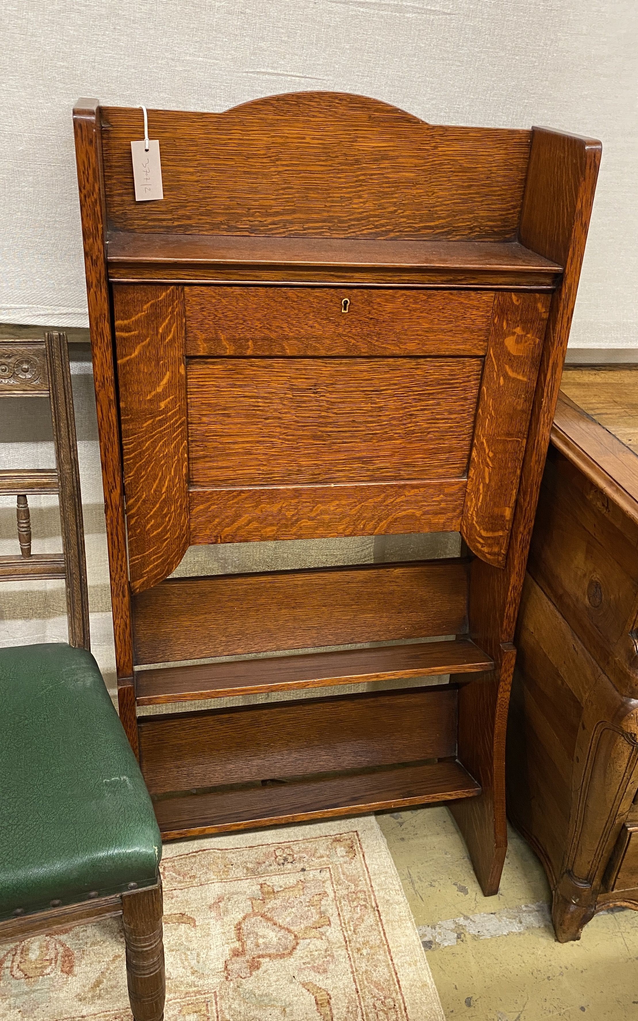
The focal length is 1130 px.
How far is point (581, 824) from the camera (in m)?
2.018
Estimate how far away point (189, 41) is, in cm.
184.6
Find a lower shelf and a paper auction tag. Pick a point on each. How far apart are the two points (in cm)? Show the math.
Lower shelf: at (313, 799), depth ~ 222.4 cm
Paper auction tag: at (146, 171), depth ~ 175.8 cm
Offset across the image ~ 112.6 cm
Depth offset = 222.4 - 175.8 = 46.6 cm
Distance = sqrt(offset across the image**2 + depth offset**2) = sqrt(112.6**2 + 46.6**2) = 121.9 cm
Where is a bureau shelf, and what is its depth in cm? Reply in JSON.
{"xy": [327, 262], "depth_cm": 169.9}
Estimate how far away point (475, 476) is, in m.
1.930
